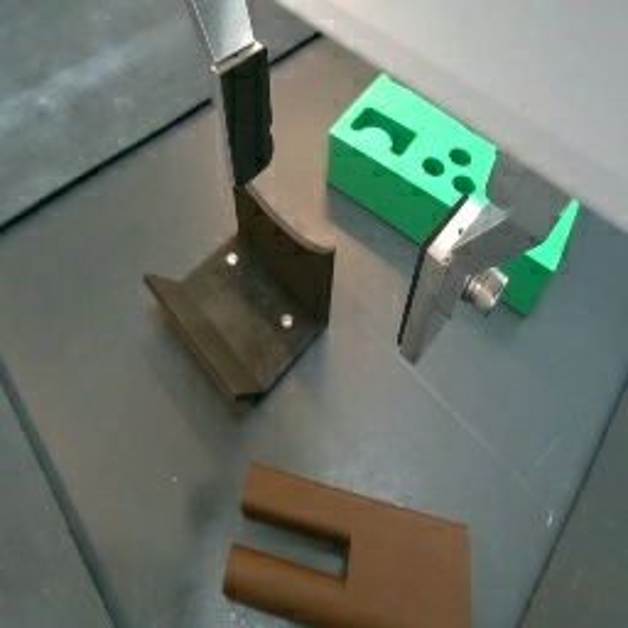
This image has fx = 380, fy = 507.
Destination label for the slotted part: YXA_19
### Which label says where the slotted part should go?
The slotted part should go to YXA_19.

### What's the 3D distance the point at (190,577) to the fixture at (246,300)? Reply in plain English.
Around 171 millimetres.

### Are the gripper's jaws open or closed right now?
Open

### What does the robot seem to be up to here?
Apparently handling or picking up parts

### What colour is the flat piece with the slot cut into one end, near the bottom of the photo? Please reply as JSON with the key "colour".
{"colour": "brown"}

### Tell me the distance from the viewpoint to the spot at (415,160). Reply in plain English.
373 millimetres from the camera.

